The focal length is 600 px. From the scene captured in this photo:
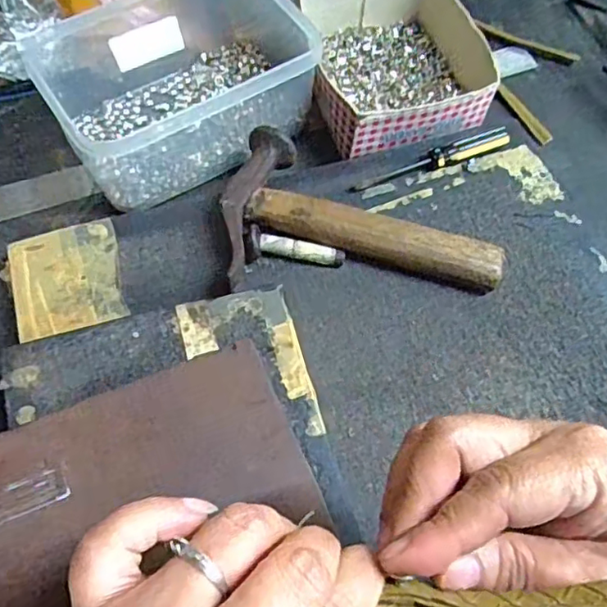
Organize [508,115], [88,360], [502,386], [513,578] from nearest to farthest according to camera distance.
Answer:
1. [513,578]
2. [88,360]
3. [502,386]
4. [508,115]

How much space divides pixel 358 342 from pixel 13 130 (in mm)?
331

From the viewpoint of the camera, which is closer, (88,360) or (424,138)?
(88,360)

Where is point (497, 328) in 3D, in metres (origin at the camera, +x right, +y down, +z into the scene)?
(0.134, 0.017, 0.410)

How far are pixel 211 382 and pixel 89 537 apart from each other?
6.61 inches

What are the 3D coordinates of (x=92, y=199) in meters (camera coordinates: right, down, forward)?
(-0.163, -0.081, 0.466)

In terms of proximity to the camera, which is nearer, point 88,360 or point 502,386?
point 88,360

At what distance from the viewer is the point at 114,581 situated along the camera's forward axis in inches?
6.35

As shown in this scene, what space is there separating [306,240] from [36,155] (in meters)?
0.237

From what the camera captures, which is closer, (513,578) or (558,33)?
(513,578)

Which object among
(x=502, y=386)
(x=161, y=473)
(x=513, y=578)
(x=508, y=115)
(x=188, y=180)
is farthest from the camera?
(x=508, y=115)

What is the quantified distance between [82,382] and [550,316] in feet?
1.015

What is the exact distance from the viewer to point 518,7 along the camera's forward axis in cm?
59.3

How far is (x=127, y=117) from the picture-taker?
1.623 ft

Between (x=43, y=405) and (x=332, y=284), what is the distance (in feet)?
0.647

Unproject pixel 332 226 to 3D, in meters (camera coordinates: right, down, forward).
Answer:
(0.020, -0.053, 0.414)

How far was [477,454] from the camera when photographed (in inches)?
7.55

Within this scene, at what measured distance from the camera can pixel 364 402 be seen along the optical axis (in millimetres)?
384

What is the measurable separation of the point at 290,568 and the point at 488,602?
0.061 meters

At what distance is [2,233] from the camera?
44.6 cm

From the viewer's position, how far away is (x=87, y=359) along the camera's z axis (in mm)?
346

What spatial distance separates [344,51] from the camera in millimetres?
526

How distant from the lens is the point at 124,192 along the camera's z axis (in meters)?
0.451
